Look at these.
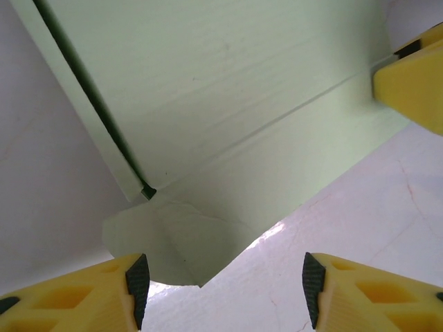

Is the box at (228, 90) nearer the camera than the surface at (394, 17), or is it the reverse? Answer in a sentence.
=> Between the box at (228, 90) and the surface at (394, 17), the lens is nearest to the box at (228, 90).
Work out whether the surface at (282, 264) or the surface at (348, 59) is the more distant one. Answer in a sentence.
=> From the camera's viewpoint, the farther of the surface at (282, 264) and the surface at (348, 59) is the surface at (282, 264).
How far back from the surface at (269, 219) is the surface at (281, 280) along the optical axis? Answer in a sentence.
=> The distance from the camera to the surface at (281, 280) minus the distance to the surface at (269, 219) comes out to 50mm.
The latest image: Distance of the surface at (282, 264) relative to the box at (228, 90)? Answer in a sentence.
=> The direct distance between the box at (228, 90) and the surface at (282, 264) works out to 116mm.
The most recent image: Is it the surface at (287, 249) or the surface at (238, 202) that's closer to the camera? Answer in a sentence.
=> Looking at the surface at (287, 249) and the surface at (238, 202), what sits nearer the lens is the surface at (238, 202).
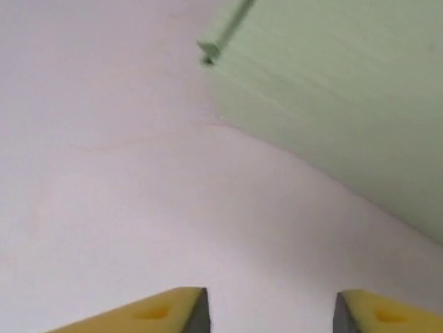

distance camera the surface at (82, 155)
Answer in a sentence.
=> The camera is separated from the surface at (82, 155) by 191mm.
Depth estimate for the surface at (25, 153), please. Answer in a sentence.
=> From the lens, the surface at (25, 153) is about 197mm away.
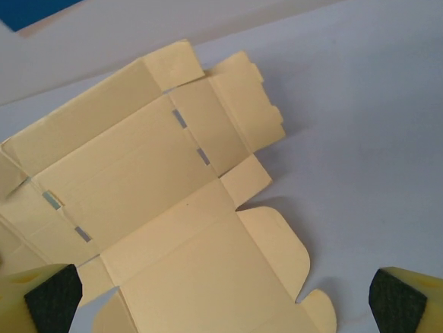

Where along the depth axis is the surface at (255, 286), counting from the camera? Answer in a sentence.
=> From the viewpoint of this photo, the surface at (255, 286) is 280mm away.
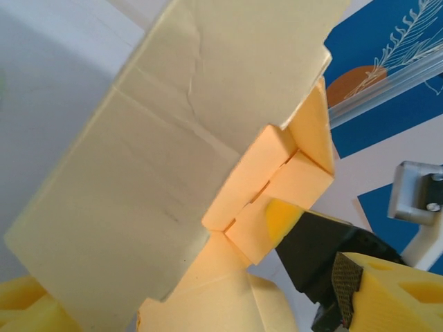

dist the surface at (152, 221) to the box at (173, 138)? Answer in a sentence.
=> The distance from the surface at (152, 221) to the box at (173, 138) is 20mm.
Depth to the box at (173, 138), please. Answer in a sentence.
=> Measured from the camera, the box at (173, 138) is 64mm away.
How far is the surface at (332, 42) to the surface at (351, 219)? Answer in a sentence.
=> The real-world distance between the surface at (332, 42) and the surface at (351, 219) is approximately 420mm.
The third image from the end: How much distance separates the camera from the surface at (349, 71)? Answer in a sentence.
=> The surface at (349, 71) is at a depth of 133mm.
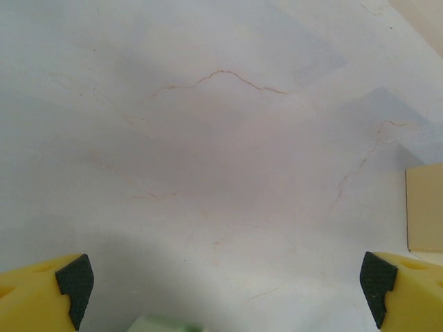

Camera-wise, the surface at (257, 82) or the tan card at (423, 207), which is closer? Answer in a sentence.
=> Comparing the surface at (257, 82) with the tan card at (423, 207), the nearer to the camera is the surface at (257, 82).
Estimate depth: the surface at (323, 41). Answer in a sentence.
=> The surface at (323, 41) is at a depth of 304mm.
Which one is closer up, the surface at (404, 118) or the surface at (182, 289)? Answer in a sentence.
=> Of the surface at (182, 289) and the surface at (404, 118), the one nearer the lens is the surface at (182, 289).
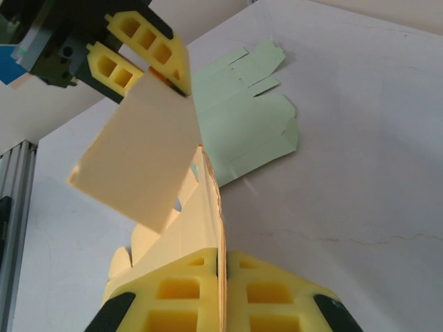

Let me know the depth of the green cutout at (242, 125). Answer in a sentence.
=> The distance between the lens and the green cutout at (242, 125) is 420mm.
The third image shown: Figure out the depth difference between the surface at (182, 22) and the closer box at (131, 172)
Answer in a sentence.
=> Seen from the camera, the surface at (182, 22) lies further off than the box at (131, 172) by about 194mm.
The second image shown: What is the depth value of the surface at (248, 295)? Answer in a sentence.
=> Looking through the camera, the surface at (248, 295) is about 171mm away.
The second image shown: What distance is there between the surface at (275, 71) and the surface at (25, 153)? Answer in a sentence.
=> Measured in 3D, the distance from the surface at (275, 71) to the surface at (25, 153) is 110mm.
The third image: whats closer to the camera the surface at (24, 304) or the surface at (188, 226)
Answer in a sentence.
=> From the camera's viewpoint, the closer of the surface at (24, 304) and the surface at (188, 226) is the surface at (24, 304).
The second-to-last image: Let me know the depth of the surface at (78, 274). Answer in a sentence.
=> Along the camera's viewing axis, the surface at (78, 274) is 87mm out.
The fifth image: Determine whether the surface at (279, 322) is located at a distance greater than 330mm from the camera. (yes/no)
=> no
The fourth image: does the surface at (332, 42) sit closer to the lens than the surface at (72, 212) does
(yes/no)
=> no
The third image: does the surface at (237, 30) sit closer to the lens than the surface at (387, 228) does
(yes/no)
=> no
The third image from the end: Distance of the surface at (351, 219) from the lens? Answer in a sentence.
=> The distance from the camera to the surface at (351, 219) comes out to 680mm.
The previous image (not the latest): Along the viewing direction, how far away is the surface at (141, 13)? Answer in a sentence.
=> From the lens, the surface at (141, 13) is about 184mm away.
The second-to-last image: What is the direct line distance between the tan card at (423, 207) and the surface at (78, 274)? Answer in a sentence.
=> Between the tan card at (423, 207) and the surface at (78, 274), the distance is 352mm.
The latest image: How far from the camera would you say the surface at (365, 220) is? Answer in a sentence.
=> The surface at (365, 220) is at a depth of 267mm.
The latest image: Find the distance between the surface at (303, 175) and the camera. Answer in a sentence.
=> Measured from the camera, the surface at (303, 175) is 324mm away.
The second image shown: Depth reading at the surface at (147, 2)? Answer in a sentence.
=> The z-distance from the camera to the surface at (147, 2) is 194mm.
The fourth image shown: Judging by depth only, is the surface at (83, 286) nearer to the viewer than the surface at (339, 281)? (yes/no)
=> yes
